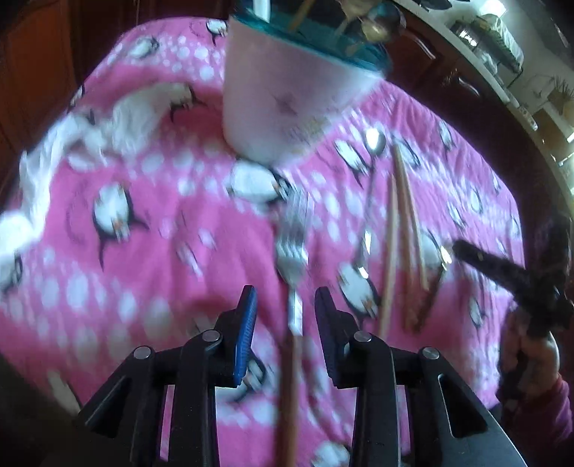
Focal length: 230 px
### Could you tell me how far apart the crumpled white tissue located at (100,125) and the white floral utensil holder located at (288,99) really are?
14.8cm

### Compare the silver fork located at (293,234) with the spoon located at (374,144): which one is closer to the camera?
the silver fork

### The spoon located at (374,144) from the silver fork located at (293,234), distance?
18.0cm

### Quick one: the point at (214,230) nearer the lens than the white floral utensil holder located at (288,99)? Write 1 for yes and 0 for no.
0

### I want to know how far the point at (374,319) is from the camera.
16.0cm

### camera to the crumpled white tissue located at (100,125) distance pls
12.3cm

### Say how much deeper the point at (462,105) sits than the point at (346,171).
49.0cm

